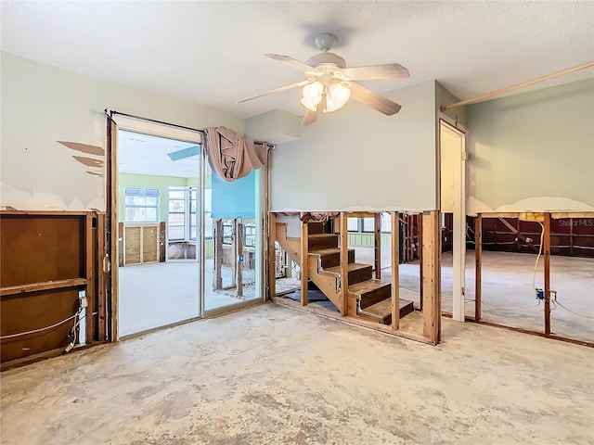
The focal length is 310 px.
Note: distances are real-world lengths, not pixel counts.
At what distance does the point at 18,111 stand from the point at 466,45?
364cm

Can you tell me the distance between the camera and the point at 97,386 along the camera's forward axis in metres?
2.28

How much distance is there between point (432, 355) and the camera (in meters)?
2.76

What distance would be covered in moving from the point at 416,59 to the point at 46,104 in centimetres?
321

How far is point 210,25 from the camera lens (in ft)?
7.01

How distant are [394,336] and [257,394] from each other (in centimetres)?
167

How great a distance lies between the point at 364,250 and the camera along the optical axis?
33.7 feet

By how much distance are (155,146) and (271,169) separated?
267cm

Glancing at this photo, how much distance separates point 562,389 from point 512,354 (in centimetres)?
56

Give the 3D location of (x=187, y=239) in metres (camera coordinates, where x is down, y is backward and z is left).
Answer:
(0.52, -9.34, 3.27)

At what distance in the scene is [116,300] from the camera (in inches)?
123

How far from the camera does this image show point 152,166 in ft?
25.4

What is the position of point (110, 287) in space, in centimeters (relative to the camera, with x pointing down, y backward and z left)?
(65, -309, 185)

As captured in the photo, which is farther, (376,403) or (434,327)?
(434,327)

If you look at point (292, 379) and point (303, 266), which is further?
point (303, 266)

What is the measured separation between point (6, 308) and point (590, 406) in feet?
14.3

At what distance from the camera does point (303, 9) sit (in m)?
1.93

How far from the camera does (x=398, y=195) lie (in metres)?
3.26

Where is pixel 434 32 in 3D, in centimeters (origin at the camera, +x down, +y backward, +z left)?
(-134, -220, -98)

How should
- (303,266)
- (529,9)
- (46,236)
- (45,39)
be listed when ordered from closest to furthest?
(529,9)
(45,39)
(46,236)
(303,266)

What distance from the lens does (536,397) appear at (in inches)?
83.5

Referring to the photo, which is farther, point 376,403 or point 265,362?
point 265,362

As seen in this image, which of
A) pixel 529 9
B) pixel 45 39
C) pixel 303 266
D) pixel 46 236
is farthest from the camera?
pixel 303 266
